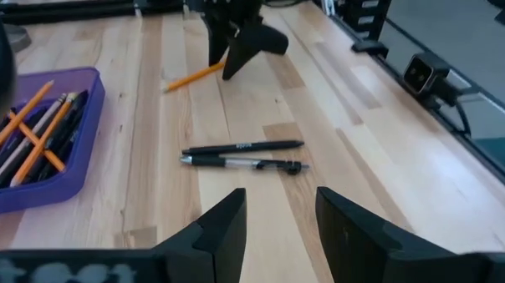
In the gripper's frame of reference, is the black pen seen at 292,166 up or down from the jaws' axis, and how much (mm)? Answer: Down 60 millimetres.
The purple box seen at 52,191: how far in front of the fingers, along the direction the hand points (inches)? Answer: About 5.2 inches.
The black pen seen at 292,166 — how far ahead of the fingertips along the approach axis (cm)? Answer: About 17.9 centimetres.
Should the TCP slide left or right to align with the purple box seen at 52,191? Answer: Left.
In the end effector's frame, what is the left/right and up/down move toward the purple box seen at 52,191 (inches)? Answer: Left 8.3 inches, down 2.7 inches.
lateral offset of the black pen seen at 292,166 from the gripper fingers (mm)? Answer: Right 25 millimetres.
